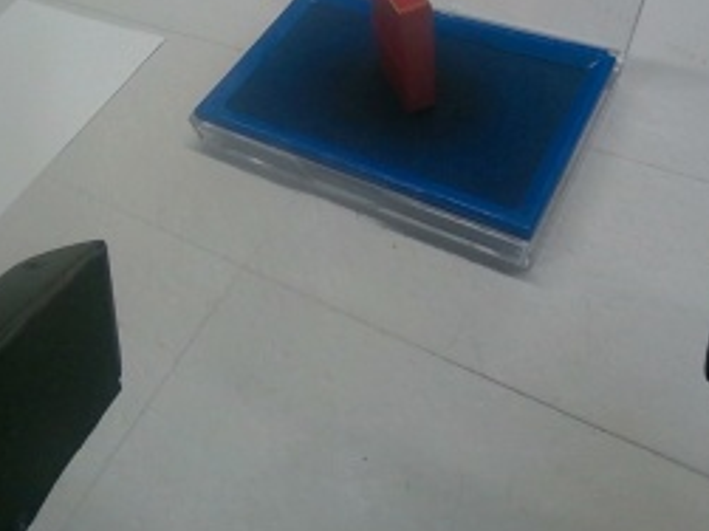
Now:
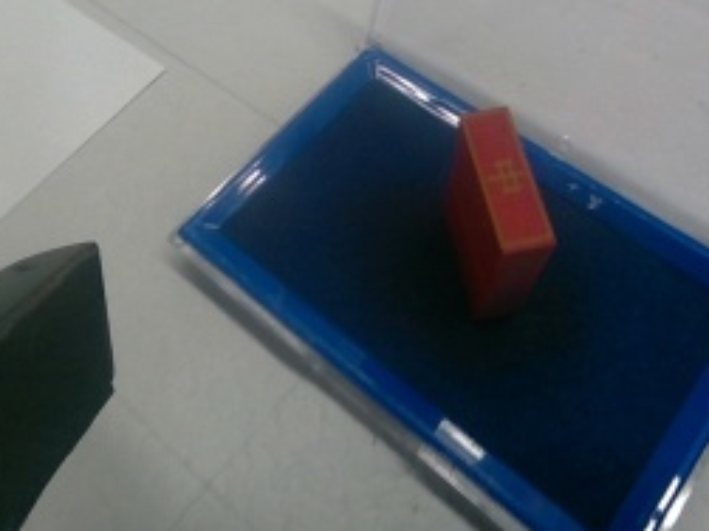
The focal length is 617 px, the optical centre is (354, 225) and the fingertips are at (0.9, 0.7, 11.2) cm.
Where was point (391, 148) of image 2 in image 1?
[335, 35]
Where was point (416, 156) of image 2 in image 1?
[354, 37]
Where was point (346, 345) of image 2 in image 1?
[324, 146]
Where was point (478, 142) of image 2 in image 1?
out of view
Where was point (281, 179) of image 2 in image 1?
[262, 67]
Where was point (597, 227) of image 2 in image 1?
[483, 49]
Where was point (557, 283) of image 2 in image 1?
[461, 83]
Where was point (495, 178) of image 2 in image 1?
out of view
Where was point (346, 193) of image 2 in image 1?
[309, 66]
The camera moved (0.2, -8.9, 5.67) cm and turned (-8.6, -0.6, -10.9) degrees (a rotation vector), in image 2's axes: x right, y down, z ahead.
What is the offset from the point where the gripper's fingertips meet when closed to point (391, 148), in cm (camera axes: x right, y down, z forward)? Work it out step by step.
Same point in image 1: (335, 35)
Lens distortion: small
With the camera's turn undone = (335, 35) rotated by (8.6, 0.6, 10.9) degrees = (388, -71)
Disparity in y = -71 − 148 = -219 px
Pixels from centre = -71 − 225 = -296 px
Depth = (focal length × move down − pixels from centre × move ahead) ÷ disparity = (617 × (-8.9) − (-296) × 5.67) ÷ (-219) = (-5491.3 − (-1678.32)) ÷ (-219) = -3812.98 ÷ (-219) = 17.4 cm
Right of the camera = (x − centre x) × depth ÷ focal length = (391 − 354) × 17.4 ÷ 617 = 1.0 cm
Down from the camera = (y − centre y) × depth ÷ focal length = (148 − 225) × 17.4 ÷ 617 = -2.2 cm
Offset = (right, down, depth) − fingertips = (1.0, -2.2, 17.4) − (0.9, 0.7, 11.2) = (0.1, -2.9, 6.2) cm
Between the fingers? no
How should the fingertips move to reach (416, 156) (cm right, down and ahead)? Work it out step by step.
Same point in image 1: (354, 37)
Lens distortion: small
With the camera's turn undone = (354, 37) rotated by (8.6, 0.6, 10.9) degrees = (407, -65)
Disparity in y = -65 − 156 = -221 px
Pixels from centre = -65 − 225 = -290 px
Depth = (focal length × move down − pixels from centre × move ahead) ÷ disparity = (617 × (-8.9) − (-290) × 5.67) ÷ (-221) = (-5491.3 − (-1644.3)) ÷ (-221) = -3847 ÷ (-221) = 17.4 cm
Right of the camera = (x − centre x) × depth ÷ focal length = (416 − 354) × 17.4 ÷ 617 = 1.7 cm
Down from the camera = (y − centre y) × depth ÷ focal length = (156 − 225) × 17.4 ÷ 617 = -1.9 cm
Offset = (right, down, depth) − fingertips = (1.7, -1.9, 17.4) − (0.9, 0.7, 11.2) = (0.8, -2.6, 6.2) cm
Between the fingers? no
